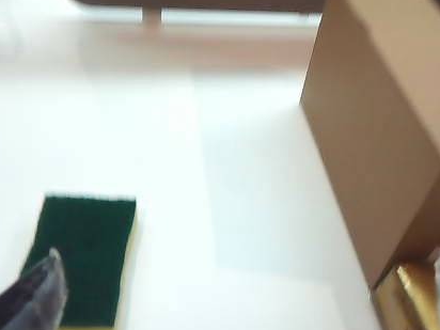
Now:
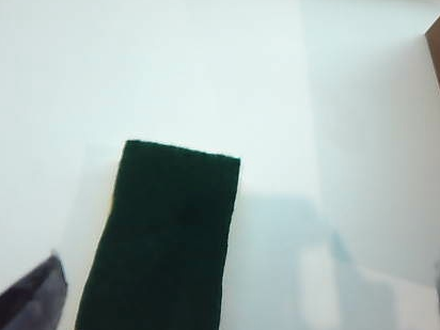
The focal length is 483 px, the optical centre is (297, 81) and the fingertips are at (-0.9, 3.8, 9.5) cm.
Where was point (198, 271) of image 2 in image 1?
[100, 277]
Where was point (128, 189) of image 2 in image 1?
[47, 227]
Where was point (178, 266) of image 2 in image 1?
[85, 275]
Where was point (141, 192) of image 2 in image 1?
[57, 229]
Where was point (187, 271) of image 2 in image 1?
[91, 277]
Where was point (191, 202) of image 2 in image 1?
[96, 232]
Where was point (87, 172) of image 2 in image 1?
[18, 229]
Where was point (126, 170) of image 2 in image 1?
[46, 215]
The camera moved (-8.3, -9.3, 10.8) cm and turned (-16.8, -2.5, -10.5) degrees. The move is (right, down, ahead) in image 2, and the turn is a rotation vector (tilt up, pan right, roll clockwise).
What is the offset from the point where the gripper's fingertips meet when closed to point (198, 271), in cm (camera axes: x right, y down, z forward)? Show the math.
In image 1: (100, 277)
Lens distortion: small
With the camera's turn undone = (100, 277) rotated by (16.8, 2.5, 10.5) degrees = (118, 91)
Disparity in y = 91 − 271 = -180 px
Pixels from centre = 91 − 81 = 10 px
Depth = (focal length × move down − pixels from centre × move ahead) / disparity = (483 × (-9.3) − 10 × 10.8) / (-180) = (-4491.9 − 108) / (-180) = -4599.9 / (-180) = 25.6 cm
Right of the camera = (x − centre x) × depth / focal length = (198 − 297) × 25.6 / 483 = -5.2 cm
Down from the camera = (y − centre y) × depth / focal length = (271 − 81) × 25.6 / 483 = 10.1 cm
Offset = (right, down, depth) − fingertips = (-5.2, 10.1, 25.6) − (-0.9, 3.8, 9.5) = (-4.3, 6.3, 16.1) cm
Is that point where the fingertips would close? no
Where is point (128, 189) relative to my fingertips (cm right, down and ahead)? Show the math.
In image 1: (47, 227)
Lens distortion: small
With the camera's turn undone = (47, 227) rotated by (16.8, 2.5, 10.5) degrees = (72, 37)
Disparity in y = 37 − 189 = -152 px
Pixels from centre = 37 − 81 = -44 px
Depth = (focal length × move down − pixels from centre × move ahead) / disparity = (483 × (-9.3) − (-44) × 10.8) / (-152) = (-4491.9 − (-475.2)) / (-152) = -4016.7 / (-152) = 26.4 cm
Right of the camera = (x − centre x) × depth / focal length = (128 − 297) × 26.4 / 483 = -9.2 cm
Down from the camera = (y − centre y) × depth / focal length = (189 − 81) × 26.4 / 483 = 5.9 cm
Offset = (right, down, depth) − fingertips = (-9.2, 5.9, 26.4) − (-0.9, 3.8, 9.5) = (-8.3, 2.1, 16.9) cm
Is that point where the fingertips would close? no
